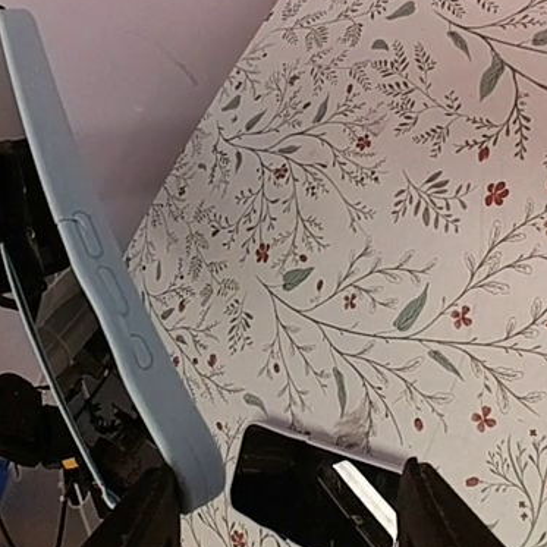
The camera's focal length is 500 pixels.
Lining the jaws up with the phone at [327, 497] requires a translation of 2.8 centimeters to the right and 18.4 centimeters down.
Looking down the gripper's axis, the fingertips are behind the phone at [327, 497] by 12.6 centimeters.
